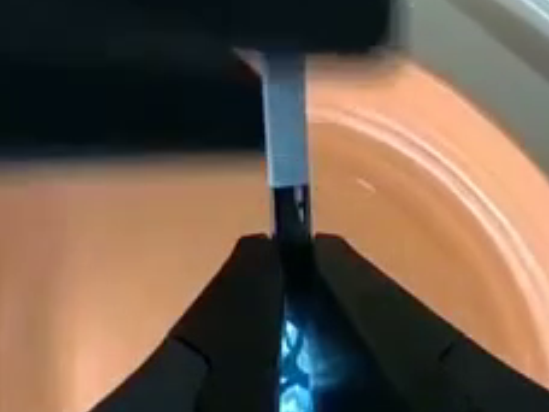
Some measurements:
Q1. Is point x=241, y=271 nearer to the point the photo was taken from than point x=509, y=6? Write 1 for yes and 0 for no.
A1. 1

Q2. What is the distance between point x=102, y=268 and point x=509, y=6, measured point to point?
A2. About 176 mm, straight-line.

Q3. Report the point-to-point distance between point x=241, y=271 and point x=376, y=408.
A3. Roughly 26 mm in a straight line.

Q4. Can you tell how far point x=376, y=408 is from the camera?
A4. 72 mm from the camera.

